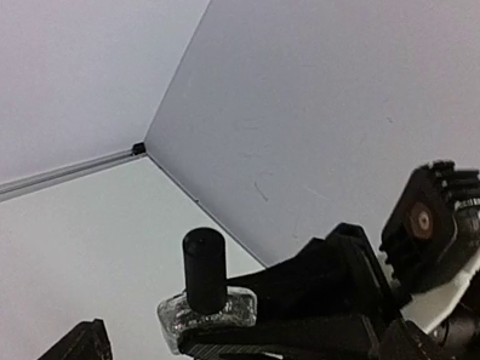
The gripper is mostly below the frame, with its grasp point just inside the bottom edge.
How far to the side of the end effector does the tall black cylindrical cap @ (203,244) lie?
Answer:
left: 1.6 centimetres
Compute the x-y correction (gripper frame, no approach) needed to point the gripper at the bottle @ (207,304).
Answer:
left: 1.6 centimetres, down: 3.2 centimetres
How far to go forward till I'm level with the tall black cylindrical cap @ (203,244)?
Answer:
4.3 centimetres
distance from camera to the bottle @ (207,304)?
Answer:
14.4 centimetres
